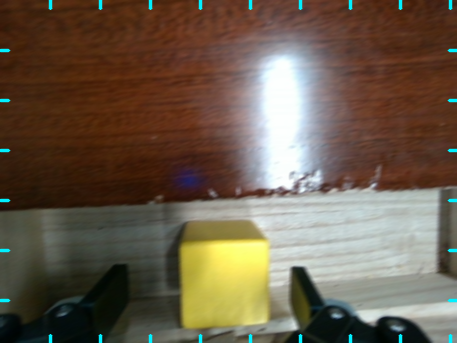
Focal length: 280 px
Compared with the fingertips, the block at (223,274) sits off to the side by 0.7 cm to the right.
